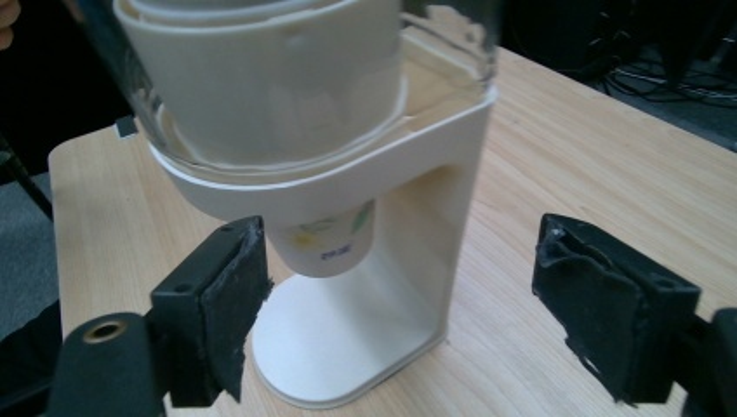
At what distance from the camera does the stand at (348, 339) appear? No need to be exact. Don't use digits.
twenty-six centimetres
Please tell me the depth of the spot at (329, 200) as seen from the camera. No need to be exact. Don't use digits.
twelve centimetres
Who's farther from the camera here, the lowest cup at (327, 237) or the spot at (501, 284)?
the spot at (501, 284)
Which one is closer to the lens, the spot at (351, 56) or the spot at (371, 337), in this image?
the spot at (351, 56)
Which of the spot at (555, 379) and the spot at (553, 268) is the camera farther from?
the spot at (555, 379)
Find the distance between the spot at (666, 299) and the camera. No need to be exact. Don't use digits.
six centimetres
